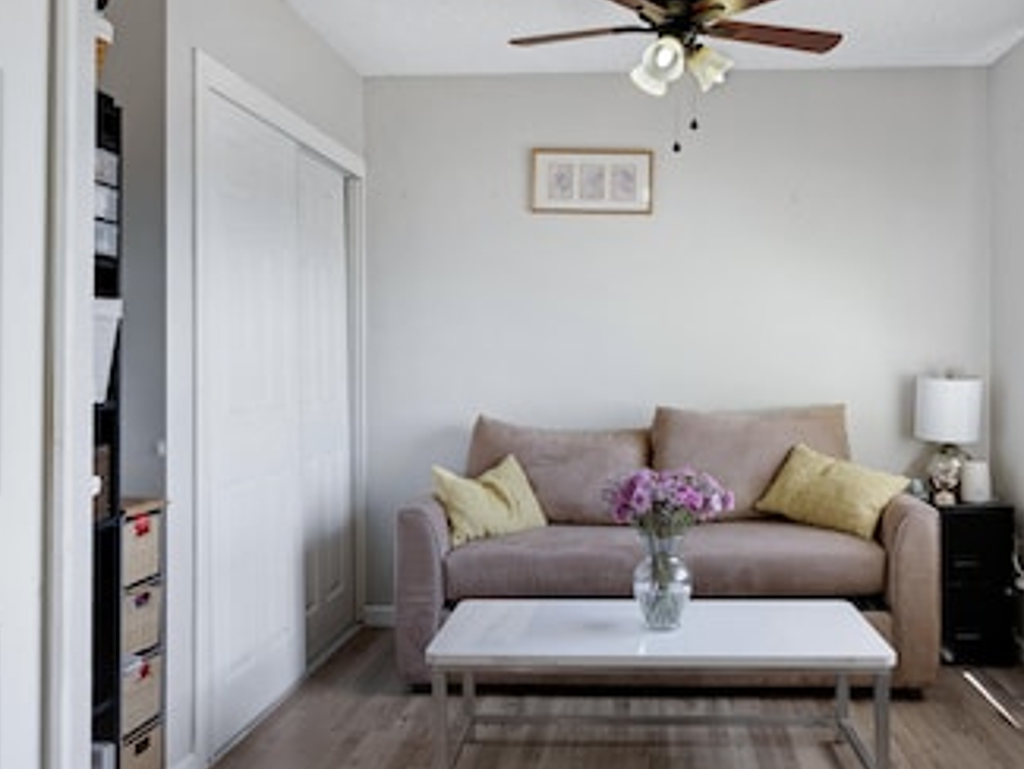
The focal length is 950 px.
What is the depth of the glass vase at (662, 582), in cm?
294.9
